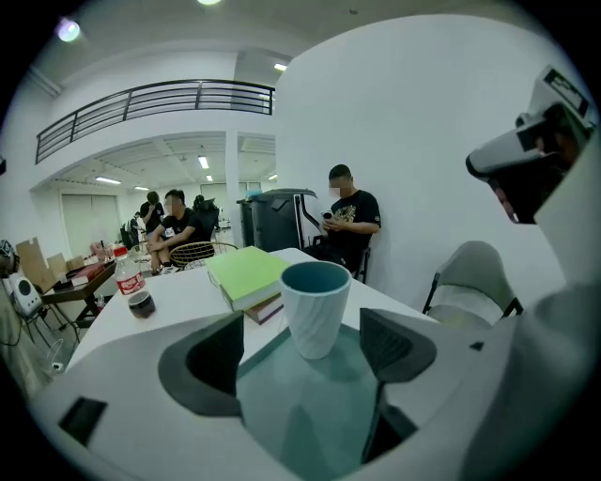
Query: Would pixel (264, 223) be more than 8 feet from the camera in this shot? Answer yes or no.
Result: No
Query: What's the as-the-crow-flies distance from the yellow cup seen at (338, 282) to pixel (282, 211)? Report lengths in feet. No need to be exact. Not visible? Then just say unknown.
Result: unknown
